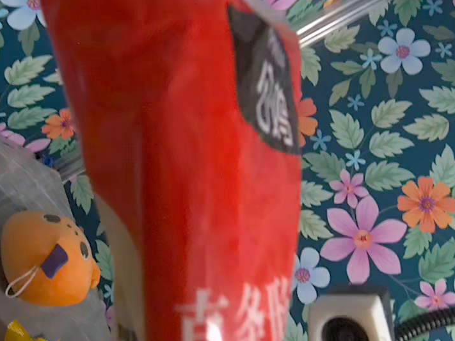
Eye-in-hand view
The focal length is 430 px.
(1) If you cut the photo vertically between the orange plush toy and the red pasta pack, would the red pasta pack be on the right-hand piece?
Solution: yes
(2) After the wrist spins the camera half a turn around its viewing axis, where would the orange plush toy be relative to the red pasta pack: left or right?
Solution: right
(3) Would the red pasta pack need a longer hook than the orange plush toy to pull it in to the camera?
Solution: no
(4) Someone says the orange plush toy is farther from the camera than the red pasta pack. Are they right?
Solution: yes
